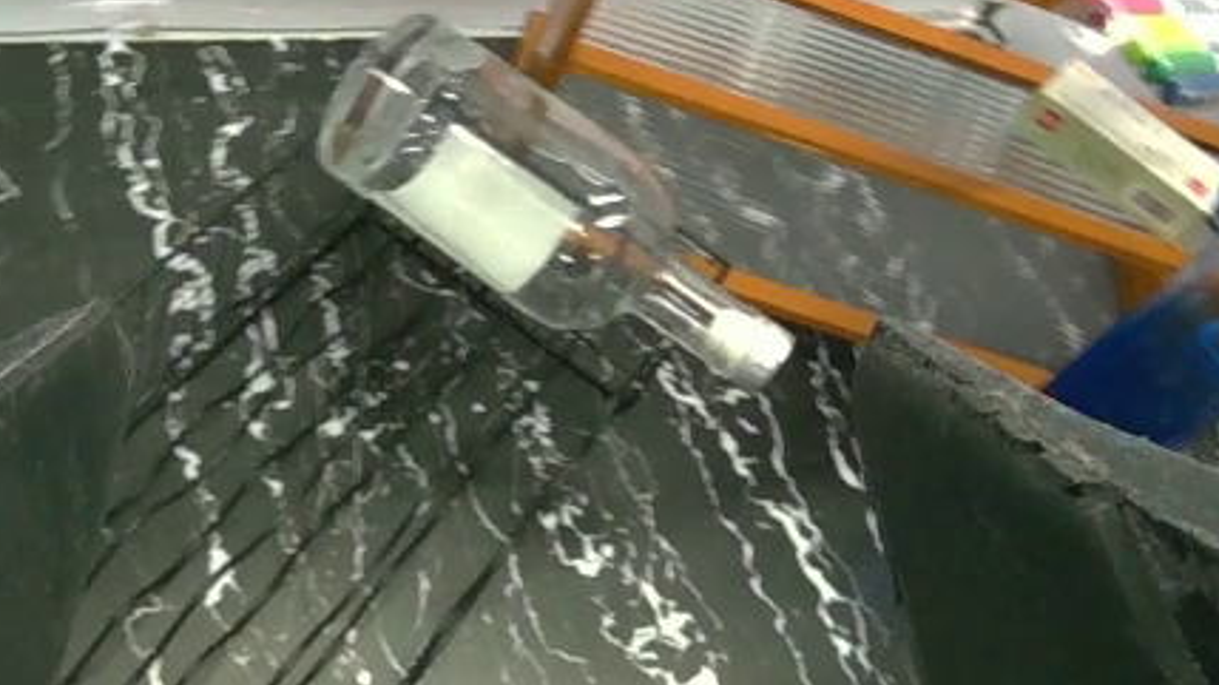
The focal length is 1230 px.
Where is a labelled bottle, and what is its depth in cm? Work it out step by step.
Location: (475, 157)
Opposite edges: (350, 67), (771, 372)
Apparent size = √((771 - 350)² + (372 - 67)²) = 520 px
True size ≈ 23.4 cm
Depth = focal length · true size / apparent size = 1230 · 23.4 / 520 = 55.4 cm
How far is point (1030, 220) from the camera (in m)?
0.69
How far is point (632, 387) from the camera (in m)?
0.72
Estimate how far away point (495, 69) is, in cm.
59.3
